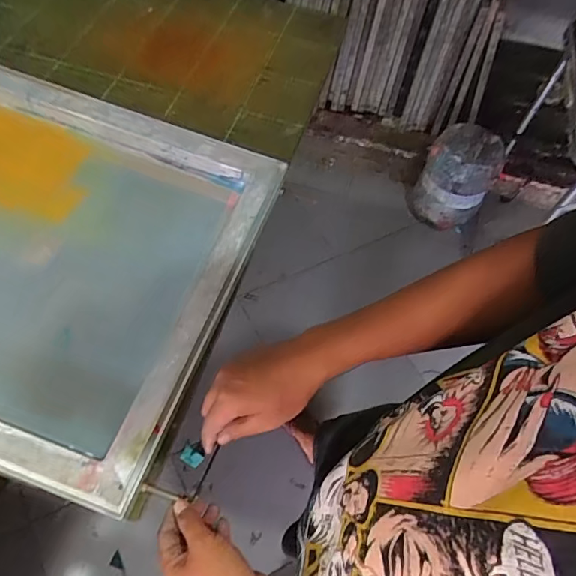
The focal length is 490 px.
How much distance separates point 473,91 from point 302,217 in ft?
2.579

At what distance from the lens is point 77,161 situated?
63.5 cm

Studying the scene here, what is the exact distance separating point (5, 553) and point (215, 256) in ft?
3.253

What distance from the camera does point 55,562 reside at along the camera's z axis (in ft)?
3.673

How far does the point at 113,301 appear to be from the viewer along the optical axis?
1.834ft

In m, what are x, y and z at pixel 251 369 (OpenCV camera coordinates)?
(-0.033, 0.074, 0.432)

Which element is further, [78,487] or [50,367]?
[50,367]

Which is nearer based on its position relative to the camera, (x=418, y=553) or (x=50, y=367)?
(x=418, y=553)

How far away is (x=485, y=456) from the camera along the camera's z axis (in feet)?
0.901

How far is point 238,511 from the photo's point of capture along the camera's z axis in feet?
4.070

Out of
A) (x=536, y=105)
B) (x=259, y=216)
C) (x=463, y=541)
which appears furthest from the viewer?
(x=536, y=105)

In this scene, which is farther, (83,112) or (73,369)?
(83,112)

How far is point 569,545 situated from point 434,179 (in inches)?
62.14

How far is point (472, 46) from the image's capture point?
166.0 cm

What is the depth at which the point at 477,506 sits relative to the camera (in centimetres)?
26.6

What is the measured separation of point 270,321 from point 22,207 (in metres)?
1.137

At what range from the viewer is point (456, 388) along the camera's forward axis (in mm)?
333

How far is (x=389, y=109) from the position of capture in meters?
2.015

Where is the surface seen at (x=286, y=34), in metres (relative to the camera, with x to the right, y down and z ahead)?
(-0.006, -0.407, 0.832)

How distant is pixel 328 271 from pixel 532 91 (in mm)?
1229

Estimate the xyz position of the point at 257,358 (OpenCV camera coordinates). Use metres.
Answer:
(-0.029, 0.066, 0.444)

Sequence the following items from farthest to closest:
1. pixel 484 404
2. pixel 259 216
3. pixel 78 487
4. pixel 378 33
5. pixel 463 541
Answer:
1. pixel 378 33
2. pixel 259 216
3. pixel 78 487
4. pixel 484 404
5. pixel 463 541

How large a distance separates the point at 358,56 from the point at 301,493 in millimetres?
1509
